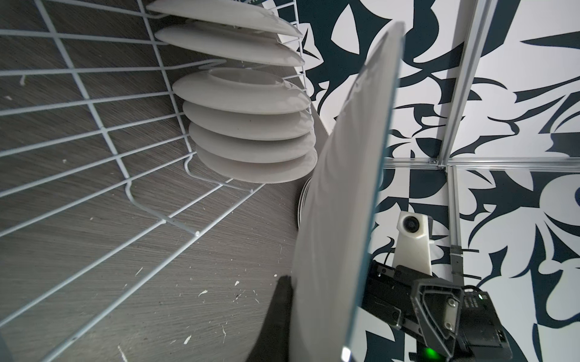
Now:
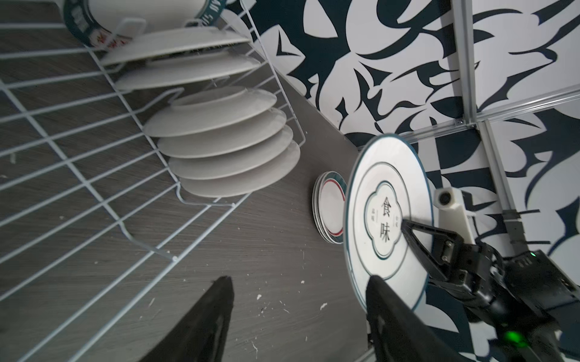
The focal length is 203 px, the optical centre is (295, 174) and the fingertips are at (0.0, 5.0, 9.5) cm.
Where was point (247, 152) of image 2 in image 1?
[271, 145]
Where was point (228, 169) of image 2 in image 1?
[249, 155]
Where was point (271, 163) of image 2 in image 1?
[290, 162]
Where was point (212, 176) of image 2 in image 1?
[233, 157]
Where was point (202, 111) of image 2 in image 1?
[238, 91]
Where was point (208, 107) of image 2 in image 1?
[244, 88]
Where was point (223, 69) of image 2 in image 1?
[266, 56]
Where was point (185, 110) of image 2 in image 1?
[222, 84]
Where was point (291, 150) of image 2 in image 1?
[310, 156]
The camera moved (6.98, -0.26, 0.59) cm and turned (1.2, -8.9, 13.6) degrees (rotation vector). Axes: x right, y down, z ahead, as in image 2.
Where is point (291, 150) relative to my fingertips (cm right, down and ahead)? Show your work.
In image 1: (310, 156)
Lens distortion: small
Without the rotation = (310, 156) rotated by (-1.2, 8.9, -13.6) degrees = (338, 153)
Parallax in x = 338 - 291 = 47 px
Pixels from centre = 338 - 295 = 43 px
Depth = (focal length * move right - pixels from centre * move ahead) / parallax = (203 * 6.98 - 43 * 0.59) / 47 = (1416.94 - 25.37) / 47 = 1391.57 / 47 = 29.6 cm
Right of the camera ~ -0.6 cm
Down from the camera ~ -3.3 cm
Offset = (right, down, depth) - fingertips = (-0.6, -3.3, 29.6) - (0.0, 5.0, 9.5) = (-0.6, -8.3, 20.1) cm
Would closing now pinch that exact spot? no
